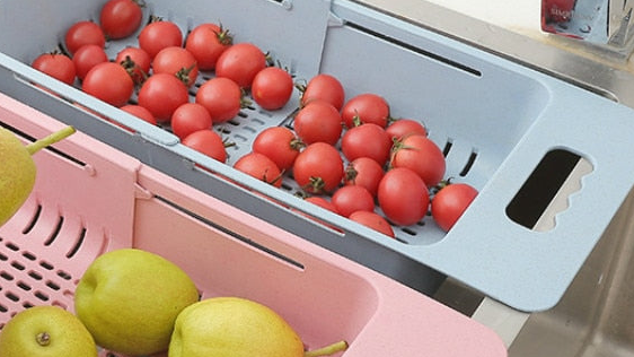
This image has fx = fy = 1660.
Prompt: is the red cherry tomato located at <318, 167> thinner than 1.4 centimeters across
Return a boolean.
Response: False

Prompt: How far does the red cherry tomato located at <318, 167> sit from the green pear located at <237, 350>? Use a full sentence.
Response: distance from the green pear located at <237, 350> to the red cherry tomato located at <318, 167> is roughly 19 centimeters

